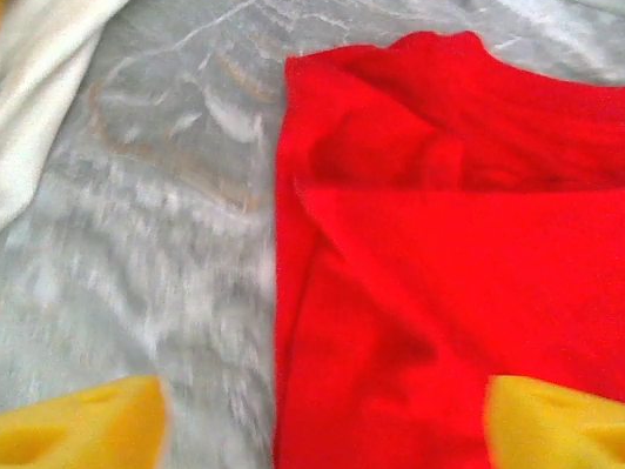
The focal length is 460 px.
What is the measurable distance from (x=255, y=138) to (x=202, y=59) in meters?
0.04

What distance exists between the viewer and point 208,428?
0.18 m

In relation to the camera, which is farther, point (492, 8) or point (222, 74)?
point (492, 8)

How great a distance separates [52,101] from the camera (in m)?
0.18

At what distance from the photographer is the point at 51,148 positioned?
0.617 ft

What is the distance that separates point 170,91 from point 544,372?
200mm

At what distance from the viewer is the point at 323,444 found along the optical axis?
7.06 inches

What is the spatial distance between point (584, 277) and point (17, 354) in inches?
9.32

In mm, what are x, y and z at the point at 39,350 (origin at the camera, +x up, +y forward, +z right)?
(-45, 178, -105)

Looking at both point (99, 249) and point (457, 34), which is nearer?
point (99, 249)

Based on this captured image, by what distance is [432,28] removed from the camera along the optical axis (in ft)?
0.72

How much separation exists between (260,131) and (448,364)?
12.7 cm

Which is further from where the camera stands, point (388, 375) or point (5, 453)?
point (388, 375)

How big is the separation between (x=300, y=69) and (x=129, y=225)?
0.316ft

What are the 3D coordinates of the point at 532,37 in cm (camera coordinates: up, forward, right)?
(9.9, 22.7, 11.1)

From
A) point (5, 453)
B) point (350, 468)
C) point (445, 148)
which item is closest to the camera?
point (5, 453)

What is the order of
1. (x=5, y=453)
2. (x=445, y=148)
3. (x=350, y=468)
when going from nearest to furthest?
(x=5, y=453)
(x=350, y=468)
(x=445, y=148)

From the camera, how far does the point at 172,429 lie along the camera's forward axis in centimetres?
18.0

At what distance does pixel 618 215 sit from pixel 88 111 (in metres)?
0.24

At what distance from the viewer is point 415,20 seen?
219mm

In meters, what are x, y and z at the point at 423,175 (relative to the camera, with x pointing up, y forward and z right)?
(0.025, 0.197, 0.048)

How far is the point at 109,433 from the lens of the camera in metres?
0.07

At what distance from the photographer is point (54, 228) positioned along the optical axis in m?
0.18
